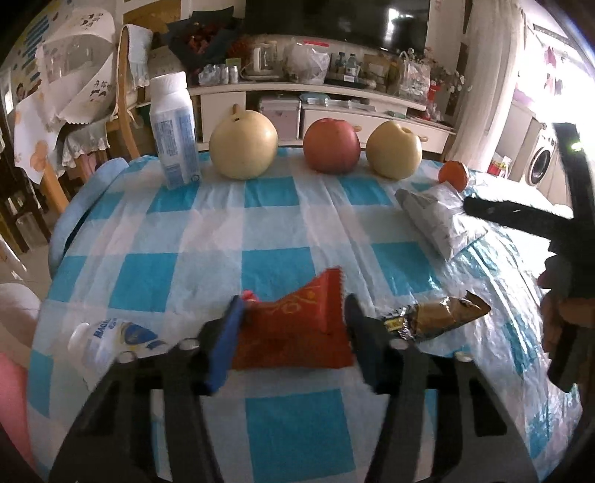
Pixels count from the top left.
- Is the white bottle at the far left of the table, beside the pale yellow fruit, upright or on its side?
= The bottle beside the pale yellow fruit is standing upright.
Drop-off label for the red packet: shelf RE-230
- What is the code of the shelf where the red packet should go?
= The red packet should go on shelf RE-230.
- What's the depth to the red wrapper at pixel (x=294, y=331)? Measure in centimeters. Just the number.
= 10.0
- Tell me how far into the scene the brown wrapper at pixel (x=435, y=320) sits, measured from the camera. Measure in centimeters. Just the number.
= 13.2
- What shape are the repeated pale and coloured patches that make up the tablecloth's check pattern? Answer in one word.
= Square
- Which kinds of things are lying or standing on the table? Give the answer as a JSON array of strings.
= ["white bottles", "round fruits", "red packet", "brown and black wrapper", "silvery packet", "orange-brown round object"]
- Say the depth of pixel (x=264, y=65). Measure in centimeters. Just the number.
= 92.1
